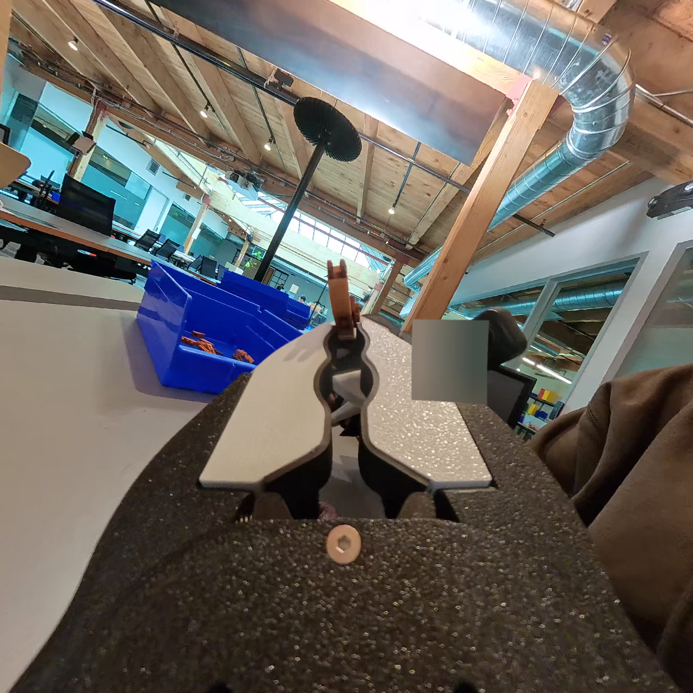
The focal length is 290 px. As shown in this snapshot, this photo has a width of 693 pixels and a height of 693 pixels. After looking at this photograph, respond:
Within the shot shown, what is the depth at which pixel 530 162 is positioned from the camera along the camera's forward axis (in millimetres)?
2941

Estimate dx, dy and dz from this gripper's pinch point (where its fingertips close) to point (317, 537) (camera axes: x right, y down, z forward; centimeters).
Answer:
(-0.4, 4.3, -9.4)

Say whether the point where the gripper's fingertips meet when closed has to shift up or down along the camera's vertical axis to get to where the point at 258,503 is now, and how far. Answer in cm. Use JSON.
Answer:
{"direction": "down", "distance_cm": 4.1}

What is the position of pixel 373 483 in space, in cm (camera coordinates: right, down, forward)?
(0.7, 3.5, 7.5)

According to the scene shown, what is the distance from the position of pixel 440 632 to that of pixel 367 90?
2.676 metres

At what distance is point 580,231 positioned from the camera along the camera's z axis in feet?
9.609

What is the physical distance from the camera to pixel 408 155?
387.3cm

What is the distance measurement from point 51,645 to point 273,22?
2.990 meters

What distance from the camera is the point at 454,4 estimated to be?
1.440m

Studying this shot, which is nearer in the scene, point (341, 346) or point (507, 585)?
point (507, 585)

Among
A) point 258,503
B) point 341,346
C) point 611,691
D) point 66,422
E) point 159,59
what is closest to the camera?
point 611,691

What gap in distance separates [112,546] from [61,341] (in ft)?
1.171

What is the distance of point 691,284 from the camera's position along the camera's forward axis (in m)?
1.817

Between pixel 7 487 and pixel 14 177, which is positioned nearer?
pixel 7 487

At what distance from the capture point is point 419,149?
3660 mm

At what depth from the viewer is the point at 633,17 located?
1.732 m

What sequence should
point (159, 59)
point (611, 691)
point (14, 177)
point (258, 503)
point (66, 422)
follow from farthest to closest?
point (159, 59) > point (14, 177) > point (66, 422) > point (258, 503) > point (611, 691)

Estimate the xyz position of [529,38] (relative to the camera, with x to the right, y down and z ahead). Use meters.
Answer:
(0.899, -1.512, 1.427)

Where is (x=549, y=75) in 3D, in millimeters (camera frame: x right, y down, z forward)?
(1052, -1403, 1506)

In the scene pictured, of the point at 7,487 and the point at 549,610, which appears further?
the point at 7,487

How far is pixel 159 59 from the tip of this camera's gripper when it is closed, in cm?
662.9

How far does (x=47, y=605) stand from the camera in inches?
4.33

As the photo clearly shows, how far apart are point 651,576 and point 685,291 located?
2.566 m

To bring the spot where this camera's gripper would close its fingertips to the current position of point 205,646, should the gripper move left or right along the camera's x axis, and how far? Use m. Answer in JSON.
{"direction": "left", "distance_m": 0.018}

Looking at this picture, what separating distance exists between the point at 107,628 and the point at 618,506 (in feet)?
1.107

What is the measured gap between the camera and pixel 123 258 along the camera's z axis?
2.170m

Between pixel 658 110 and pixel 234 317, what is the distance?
110.80 inches
